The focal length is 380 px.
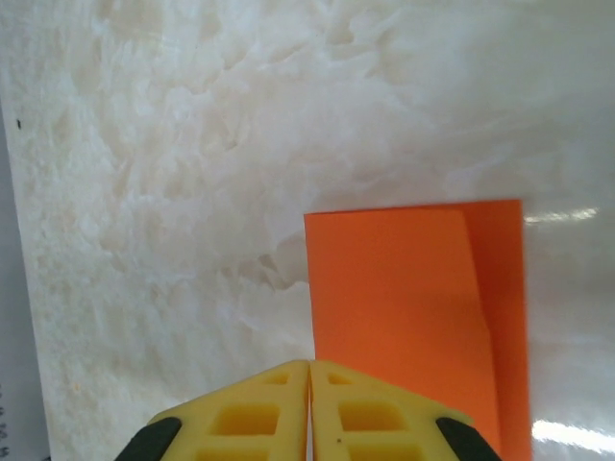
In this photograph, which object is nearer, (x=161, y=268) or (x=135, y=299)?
(x=161, y=268)

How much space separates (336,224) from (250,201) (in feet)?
0.194

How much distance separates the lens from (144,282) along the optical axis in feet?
0.977

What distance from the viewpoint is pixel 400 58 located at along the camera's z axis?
0.148 meters

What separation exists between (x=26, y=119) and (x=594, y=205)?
55.6cm

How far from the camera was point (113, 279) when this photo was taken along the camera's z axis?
0.334m

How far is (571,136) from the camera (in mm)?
116

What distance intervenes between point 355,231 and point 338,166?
31 millimetres

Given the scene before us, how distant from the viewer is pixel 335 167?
172 millimetres

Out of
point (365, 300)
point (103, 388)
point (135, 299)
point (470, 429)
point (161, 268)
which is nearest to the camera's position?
point (470, 429)

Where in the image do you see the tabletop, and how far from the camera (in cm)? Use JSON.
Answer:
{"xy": [173, 192], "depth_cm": 25.9}

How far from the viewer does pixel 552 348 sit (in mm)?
124

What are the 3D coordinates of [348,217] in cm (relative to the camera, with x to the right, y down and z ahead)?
(1.8, -0.8, 17.1)

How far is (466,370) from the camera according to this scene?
14.3 centimetres

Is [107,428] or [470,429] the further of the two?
[107,428]

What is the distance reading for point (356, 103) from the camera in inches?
6.39

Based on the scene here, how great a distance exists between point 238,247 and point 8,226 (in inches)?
19.45

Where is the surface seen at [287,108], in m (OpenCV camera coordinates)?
(-0.010, -0.063, 0.187)
